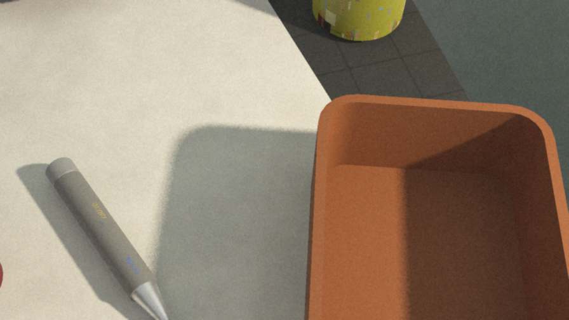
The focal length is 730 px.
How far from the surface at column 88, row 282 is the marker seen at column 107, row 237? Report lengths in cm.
3
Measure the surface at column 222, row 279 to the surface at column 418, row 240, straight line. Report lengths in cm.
12
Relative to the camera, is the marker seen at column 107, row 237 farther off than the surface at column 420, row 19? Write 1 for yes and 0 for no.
0
